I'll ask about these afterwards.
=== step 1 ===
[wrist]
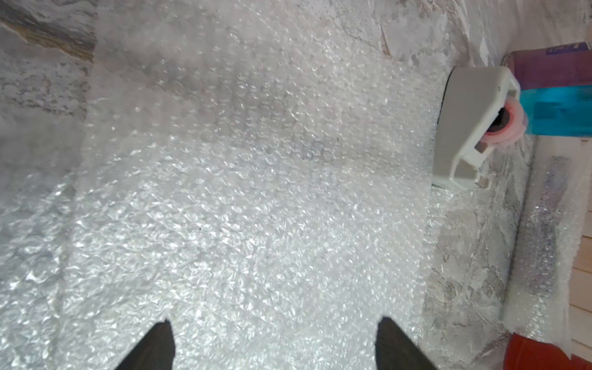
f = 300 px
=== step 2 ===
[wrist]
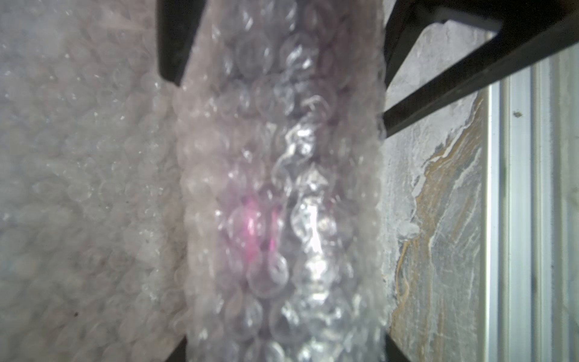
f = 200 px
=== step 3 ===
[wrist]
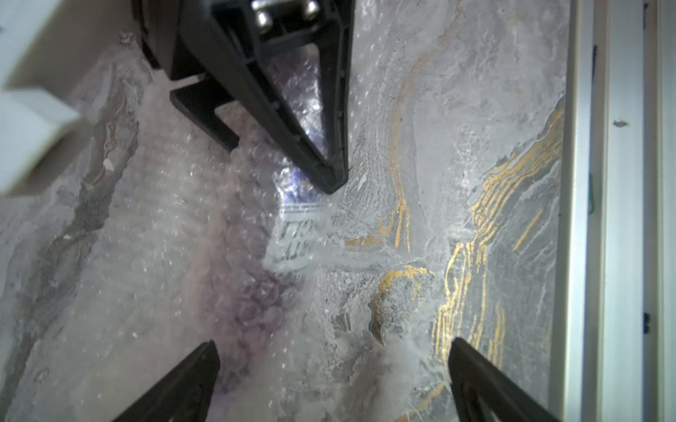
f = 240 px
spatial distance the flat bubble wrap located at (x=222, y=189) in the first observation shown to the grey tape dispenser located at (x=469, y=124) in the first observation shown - 24.9 cm
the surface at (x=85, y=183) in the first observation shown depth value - 13.6 cm
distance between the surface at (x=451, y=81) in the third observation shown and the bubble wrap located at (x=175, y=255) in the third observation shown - 23.0 cm
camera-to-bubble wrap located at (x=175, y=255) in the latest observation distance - 17.3 cm
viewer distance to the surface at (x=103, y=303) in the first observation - 15.1 cm
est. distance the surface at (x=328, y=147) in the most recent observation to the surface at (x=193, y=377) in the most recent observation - 10.0 cm
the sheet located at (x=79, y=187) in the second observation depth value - 8.9 cm
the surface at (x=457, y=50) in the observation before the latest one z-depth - 13.5 cm
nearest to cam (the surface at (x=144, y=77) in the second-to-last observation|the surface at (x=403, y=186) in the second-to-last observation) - The surface at (x=144, y=77) in the second-to-last observation
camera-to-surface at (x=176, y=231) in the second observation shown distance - 9.6 cm
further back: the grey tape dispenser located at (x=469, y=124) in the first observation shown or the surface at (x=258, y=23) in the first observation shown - The grey tape dispenser located at (x=469, y=124) in the first observation shown
